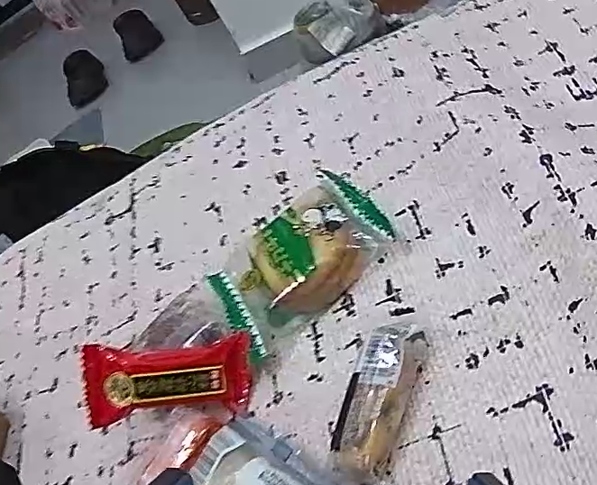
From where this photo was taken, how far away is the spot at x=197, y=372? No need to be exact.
Roughly 27cm.

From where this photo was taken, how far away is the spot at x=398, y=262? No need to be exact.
Roughly 28cm.

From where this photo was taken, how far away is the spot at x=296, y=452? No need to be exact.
Roughly 24cm.

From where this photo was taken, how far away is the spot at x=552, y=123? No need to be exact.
Roughly 28cm.

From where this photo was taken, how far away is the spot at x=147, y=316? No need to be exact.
Roughly 35cm.

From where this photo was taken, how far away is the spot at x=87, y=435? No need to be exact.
Roughly 32cm.

